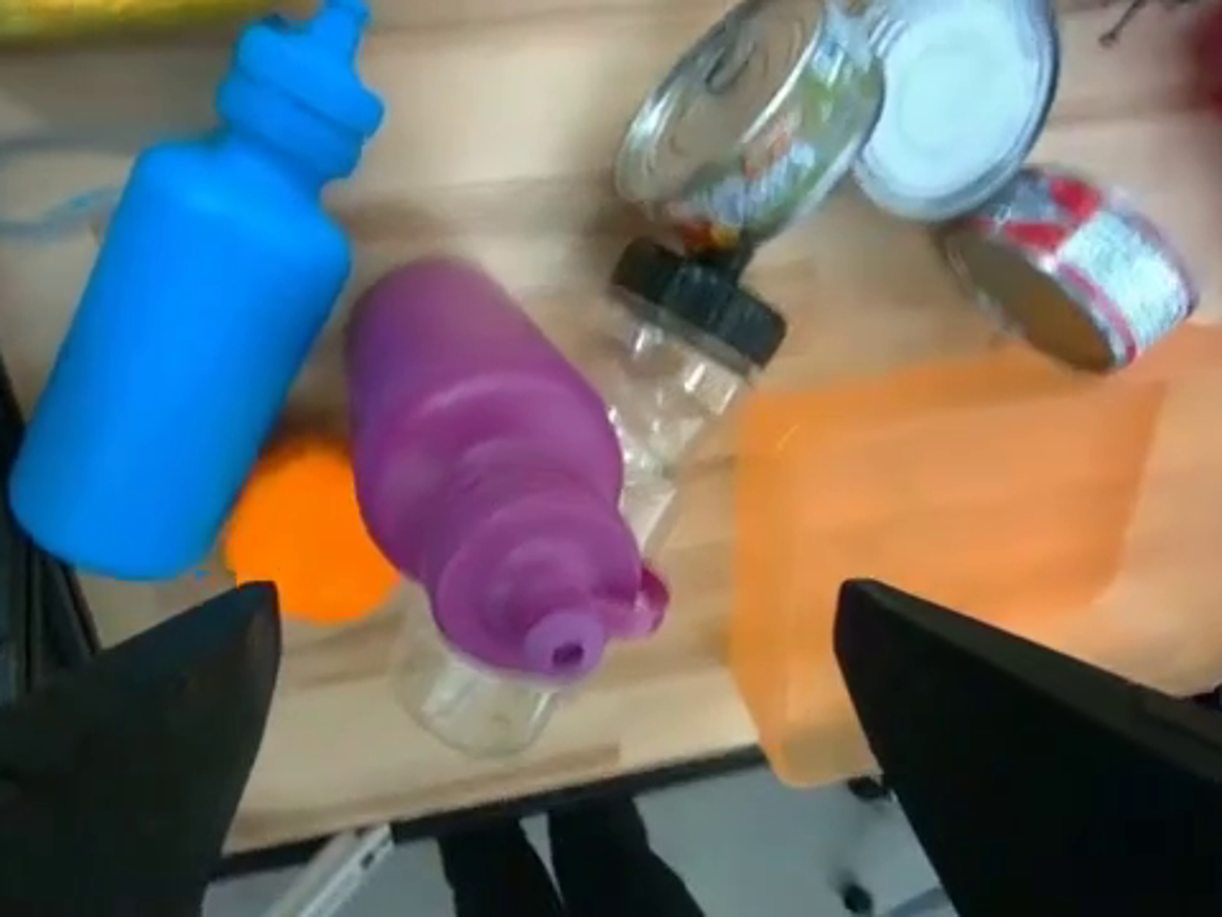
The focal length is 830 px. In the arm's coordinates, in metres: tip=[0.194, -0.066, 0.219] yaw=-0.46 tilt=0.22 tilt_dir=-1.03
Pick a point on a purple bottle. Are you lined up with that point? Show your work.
Purple bottle: pixel (495, 497)
Spot straight below the gripper: (403, 245)
Error right in the image ≈ 0.003 m
Error up in the image ≈ -0.017 m
Image right, in the arm's axes = (cos(yaw), sin(yaw)) = (cos(-0.46), sin(-0.46)) = (0.896, -0.444)
Image up, in the arm's axes = (-sin(yaw), cos(yaw)) = (0.444, 0.896)
Move = error right × image right + error up × image up = 0.003 × (0.896, -0.444) + (-0.017) × (0.444, 0.896) = (-0.005, -0.017) m
Target = tip + move = (0.194, -0.066) + (-0.005, -0.017) = (0.189, -0.083) m
Length of the move = √((-0.005)² + (-0.017)²) = 0.018 m
Lined up (within 0.02 m)? 0.018 < 0.02, so yes
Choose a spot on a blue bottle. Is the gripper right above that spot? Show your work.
Blue bottle: pixel (176, 332)
Spot straight below the gripper: (403, 245)
Error right in the image ≈ -0.075 m
Error up in the image ≈ -0.009 m
Image right, in the arm's axes = (cos(yaw), sin(yaw)) = (cos(-0.46), sin(-0.46)) = (0.896, -0.444)
Image up, in the arm's axes = (-sin(yaw), cos(yaw)) = (0.444, 0.896)
Move = error right × image right + error up × image up = -0.075 × (0.896, -0.444) + (-0.009) × (0.444, 0.896) = (-0.071, 0.025) m
Target = tip + move = (0.194, -0.066) + (-0.071, 0.025) = (0.123, -0.041) m
Length of the move = √((-0.071)² + 0.025²) = 0.075 m
Lined up (within 0.02 m)? 0.075 ≥ 0.02, so no
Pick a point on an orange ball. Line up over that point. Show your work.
Orange ball: pixel (304, 531)
Spot straight below the gripper: (403, 245)
Error right in the image ≈ -0.045 m
Error up in the image ≈ -0.091 m
Image right, in the arm's axes = (cos(yaw), sin(yaw)) = (cos(-0.46), sin(-0.46)) = (0.896, -0.444)
Image up, in the arm's axes = (-sin(yaw), cos(yaw)) = (0.444, 0.896)
Move = error right × image right + error up × image up = -0.045 × (0.896, -0.444) + (-0.091) × (0.444, 0.896) = (-0.081, -0.062) m
Target = tip + move = (0.194, -0.066) + (-0.081, -0.062) = (0.113, -0.128) m
Length of the move = √((-0.081)² + (-0.062)²) = 0.102 m
Lined up to begin with (within 0.02 m)? 0.102 ≥ 0.02, so no
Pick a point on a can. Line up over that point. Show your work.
Can: pixel (1067, 255)
Spot straight below the gripper: (403, 245)
Error right in the image ≈ 0.235 m
Error up in the image ≈ 0.001 m
Image right, in the arm's axes = (cos(yaw), sin(yaw)) = (cos(-0.46), sin(-0.46)) = (0.896, -0.444)
Image up, in the arm's axes = (-sin(yaw), cos(yaw)) = (0.444, 0.896)
Move = error right × image right + error up × image up = 0.235 × (0.896, -0.444) + 0.001 × (0.444, 0.896) = (0.211, -0.103) m
Target = tip + move = (0.194, -0.066) + (0.211, -0.103) = (0.405, -0.169) m
Length of the move = √(0.211² + (-0.103)²) = 0.235 m
Lined up to begin with (within 0.02 m)? 0.235 ≥ 0.02, so no
